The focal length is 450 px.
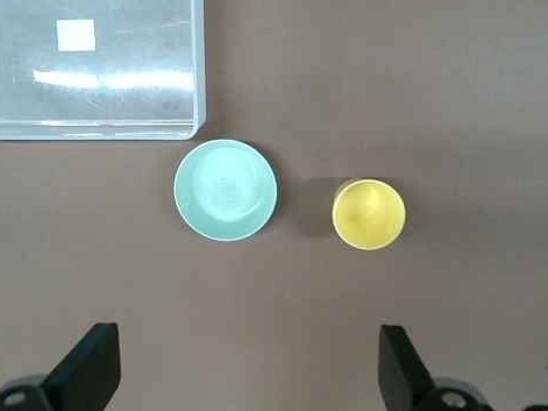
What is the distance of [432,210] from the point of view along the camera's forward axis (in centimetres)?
55.9

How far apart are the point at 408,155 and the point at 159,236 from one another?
32.8cm

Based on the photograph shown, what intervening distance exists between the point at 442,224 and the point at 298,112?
8.96 inches

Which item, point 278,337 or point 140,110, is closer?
point 140,110

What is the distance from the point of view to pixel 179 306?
59.8 cm

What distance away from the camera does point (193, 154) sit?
0.521m

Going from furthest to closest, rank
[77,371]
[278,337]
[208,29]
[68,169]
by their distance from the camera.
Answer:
[278,337] → [68,169] → [208,29] → [77,371]

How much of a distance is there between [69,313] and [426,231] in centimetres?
47.8

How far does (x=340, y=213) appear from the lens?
0.547m

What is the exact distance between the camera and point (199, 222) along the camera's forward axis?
54.2cm

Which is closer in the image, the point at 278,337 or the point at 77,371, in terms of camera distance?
the point at 77,371

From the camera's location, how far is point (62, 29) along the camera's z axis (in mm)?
527

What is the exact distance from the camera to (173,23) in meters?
0.522

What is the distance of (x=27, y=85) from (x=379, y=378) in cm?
55.6

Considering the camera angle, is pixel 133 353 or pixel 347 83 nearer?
pixel 347 83

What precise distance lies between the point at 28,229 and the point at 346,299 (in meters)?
0.419

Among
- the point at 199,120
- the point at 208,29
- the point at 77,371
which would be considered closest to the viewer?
the point at 77,371

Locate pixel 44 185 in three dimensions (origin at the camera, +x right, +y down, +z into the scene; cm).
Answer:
(-29.0, -2.5, 56.9)

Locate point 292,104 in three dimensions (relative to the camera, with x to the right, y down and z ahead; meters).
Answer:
(0.022, -0.122, 0.538)

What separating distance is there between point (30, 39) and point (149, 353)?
42.5cm

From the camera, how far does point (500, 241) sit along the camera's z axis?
565 millimetres

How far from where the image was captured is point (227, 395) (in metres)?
0.623

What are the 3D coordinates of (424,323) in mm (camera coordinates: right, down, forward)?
(195, 152, 591)
